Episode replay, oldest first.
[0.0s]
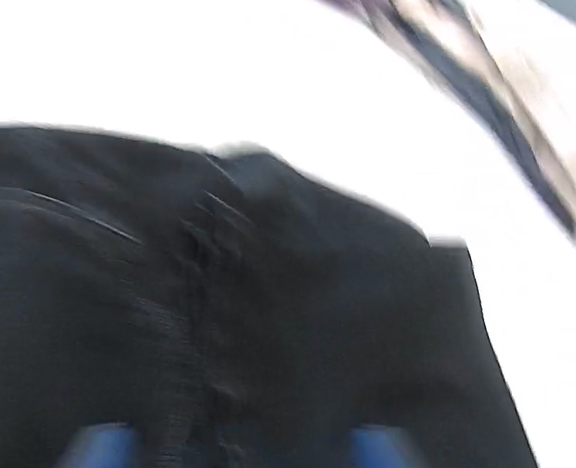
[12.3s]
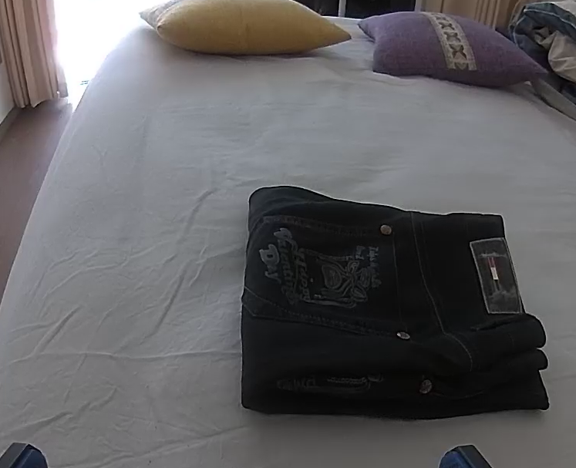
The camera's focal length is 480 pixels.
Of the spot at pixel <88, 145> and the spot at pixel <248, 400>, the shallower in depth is the spot at pixel <248, 400>.
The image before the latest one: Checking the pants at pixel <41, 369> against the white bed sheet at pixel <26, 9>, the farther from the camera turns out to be the white bed sheet.
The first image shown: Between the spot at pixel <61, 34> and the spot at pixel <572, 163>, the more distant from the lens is the spot at pixel <572, 163>.
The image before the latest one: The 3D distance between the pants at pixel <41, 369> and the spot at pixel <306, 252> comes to 5.7 inches.
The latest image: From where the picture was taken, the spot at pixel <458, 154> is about 25.6 inches away.
